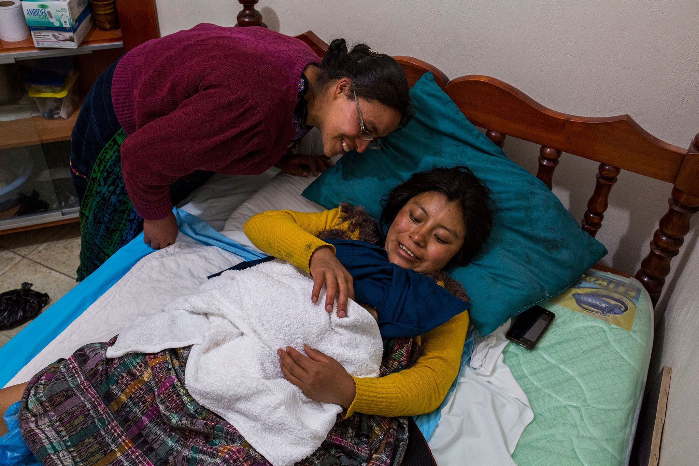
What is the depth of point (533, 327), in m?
1.489
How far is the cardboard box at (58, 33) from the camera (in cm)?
196.6
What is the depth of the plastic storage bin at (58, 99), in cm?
218.9
